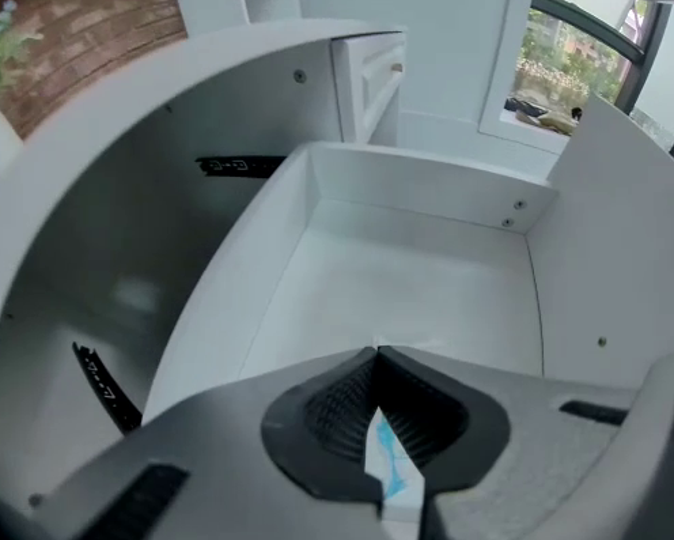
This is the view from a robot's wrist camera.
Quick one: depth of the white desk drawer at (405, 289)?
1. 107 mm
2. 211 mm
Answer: 2
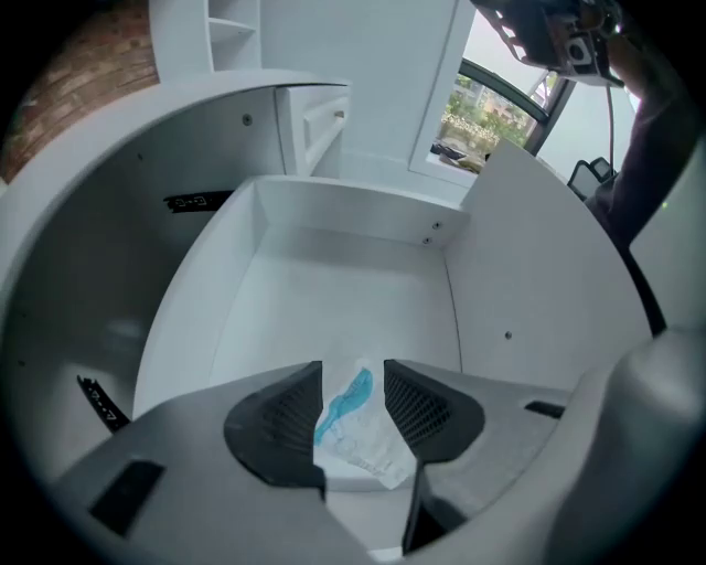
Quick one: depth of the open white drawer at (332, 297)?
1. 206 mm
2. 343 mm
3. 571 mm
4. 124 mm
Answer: 1
